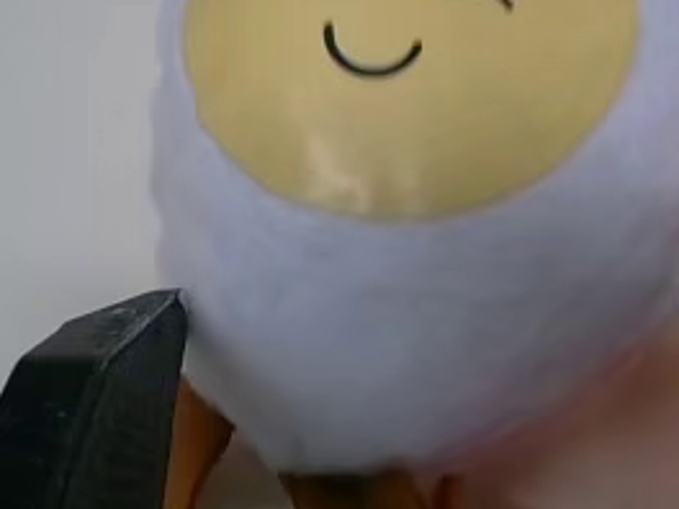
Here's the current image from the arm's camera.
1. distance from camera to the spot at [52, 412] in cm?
About 7.5cm
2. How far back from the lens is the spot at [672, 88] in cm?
About 9.9cm
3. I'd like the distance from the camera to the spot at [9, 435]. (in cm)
About 7.3cm
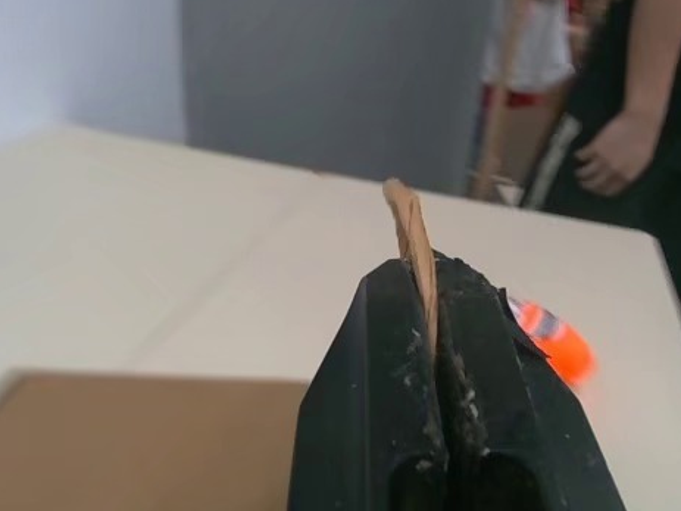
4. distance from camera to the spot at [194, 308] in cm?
About 44.6cm
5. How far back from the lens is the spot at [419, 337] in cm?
About 6.7cm
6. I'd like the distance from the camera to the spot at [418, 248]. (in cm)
About 8.2cm
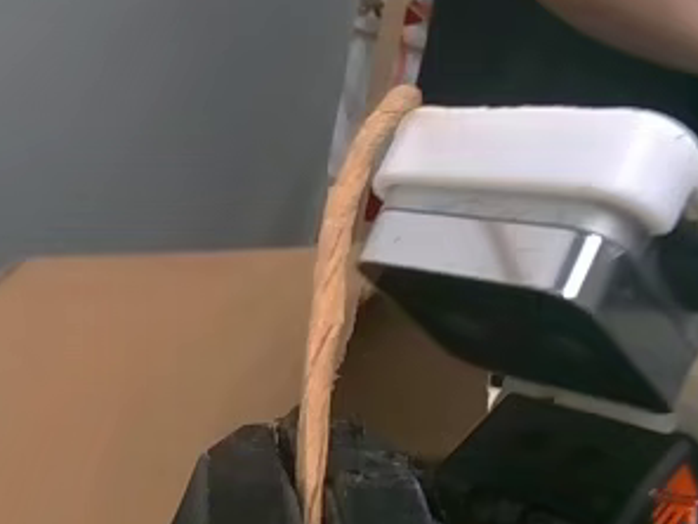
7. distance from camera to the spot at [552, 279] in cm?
About 10.3cm
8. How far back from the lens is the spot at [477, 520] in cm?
About 14.1cm
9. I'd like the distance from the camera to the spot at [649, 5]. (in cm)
About 91.2cm
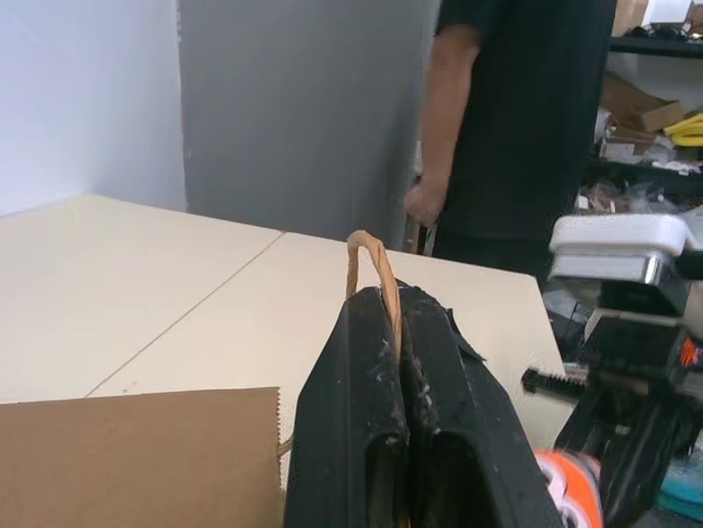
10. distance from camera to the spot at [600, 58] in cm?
About 82.9cm
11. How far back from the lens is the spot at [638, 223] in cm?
About 14.3cm
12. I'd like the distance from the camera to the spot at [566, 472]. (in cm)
About 14.9cm
